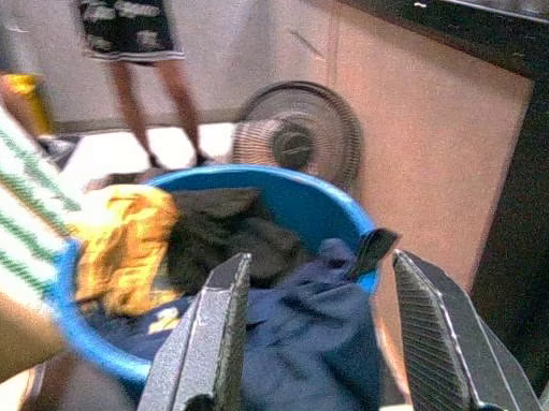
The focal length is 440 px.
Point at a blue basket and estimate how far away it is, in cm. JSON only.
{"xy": [316, 199], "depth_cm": 52.0}
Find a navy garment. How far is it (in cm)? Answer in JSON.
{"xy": [312, 356], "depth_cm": 30.5}
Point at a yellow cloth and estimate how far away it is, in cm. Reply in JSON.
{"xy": [123, 225], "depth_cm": 47.8}
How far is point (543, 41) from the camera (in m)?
0.442
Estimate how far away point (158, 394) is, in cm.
7.0
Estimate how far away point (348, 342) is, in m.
0.307
